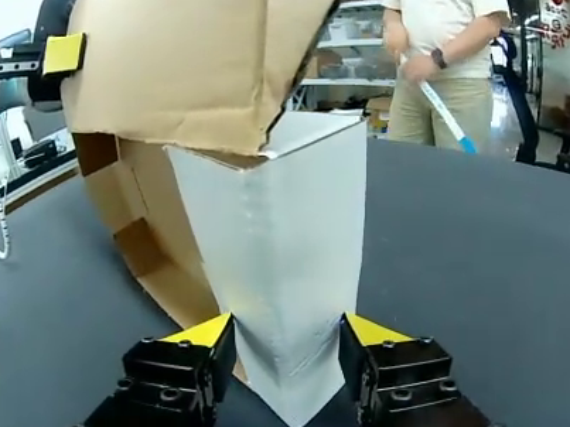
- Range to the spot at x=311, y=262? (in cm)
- Approximately 7.9 cm.
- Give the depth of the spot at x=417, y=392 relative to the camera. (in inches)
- The spot at x=417, y=392 sits about 2.5 in away.
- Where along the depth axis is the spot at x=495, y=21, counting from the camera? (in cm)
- Roughly 56.6 cm from the viewpoint.
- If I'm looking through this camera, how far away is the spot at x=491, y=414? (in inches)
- Maybe 3.9 in.
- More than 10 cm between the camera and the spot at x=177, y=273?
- yes
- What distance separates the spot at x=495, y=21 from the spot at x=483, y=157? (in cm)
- Looks like 57.5 cm.
